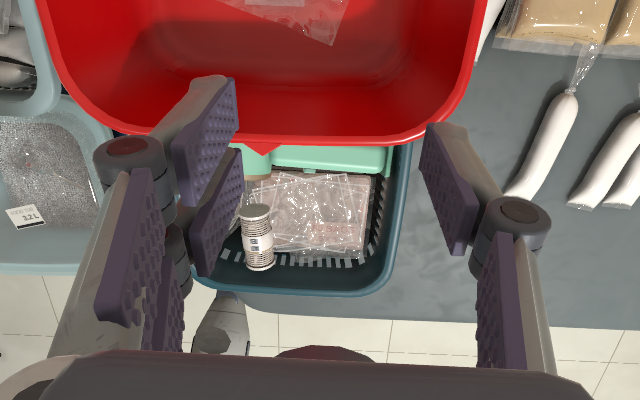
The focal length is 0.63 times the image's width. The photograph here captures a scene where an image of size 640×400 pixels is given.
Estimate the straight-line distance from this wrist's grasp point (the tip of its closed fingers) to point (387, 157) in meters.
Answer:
0.245

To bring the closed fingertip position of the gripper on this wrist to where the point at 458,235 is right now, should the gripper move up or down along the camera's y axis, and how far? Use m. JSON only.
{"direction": "down", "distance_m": 0.021}

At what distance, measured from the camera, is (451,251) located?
11.1 centimetres

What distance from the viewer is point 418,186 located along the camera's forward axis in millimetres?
480

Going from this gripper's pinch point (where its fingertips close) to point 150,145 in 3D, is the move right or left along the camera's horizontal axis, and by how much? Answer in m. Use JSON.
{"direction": "left", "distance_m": 0.042}

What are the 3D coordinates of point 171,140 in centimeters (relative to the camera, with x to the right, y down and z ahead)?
(-3.7, -1.5, 10.1)

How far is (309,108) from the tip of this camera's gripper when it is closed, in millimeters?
100

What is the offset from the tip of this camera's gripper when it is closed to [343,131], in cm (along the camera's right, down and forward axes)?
(0.9, -2.3, 7.3)

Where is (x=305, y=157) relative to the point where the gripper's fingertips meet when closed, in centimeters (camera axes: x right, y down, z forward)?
(-1.6, -2.6, 22.8)

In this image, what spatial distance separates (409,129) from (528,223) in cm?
11.4

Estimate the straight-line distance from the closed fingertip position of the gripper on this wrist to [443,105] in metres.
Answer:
0.089

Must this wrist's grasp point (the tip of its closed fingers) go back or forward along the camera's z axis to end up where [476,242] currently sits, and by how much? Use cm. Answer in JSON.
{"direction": "back", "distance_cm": 2.9}

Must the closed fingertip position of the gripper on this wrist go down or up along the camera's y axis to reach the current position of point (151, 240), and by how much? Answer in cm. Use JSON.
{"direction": "down", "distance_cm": 1.9}

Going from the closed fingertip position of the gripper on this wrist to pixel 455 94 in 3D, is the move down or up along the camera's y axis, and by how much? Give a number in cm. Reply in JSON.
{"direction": "up", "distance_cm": 3.8}

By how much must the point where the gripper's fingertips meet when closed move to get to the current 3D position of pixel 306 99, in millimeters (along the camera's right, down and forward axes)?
(-11, -45, 99)

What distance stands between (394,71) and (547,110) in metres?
0.269

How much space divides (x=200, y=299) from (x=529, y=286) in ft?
4.776

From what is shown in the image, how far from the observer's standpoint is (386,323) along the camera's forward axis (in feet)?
4.737

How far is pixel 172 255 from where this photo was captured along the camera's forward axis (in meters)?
0.104

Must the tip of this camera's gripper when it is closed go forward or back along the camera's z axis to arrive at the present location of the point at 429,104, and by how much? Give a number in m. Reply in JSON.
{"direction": "forward", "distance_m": 0.070}
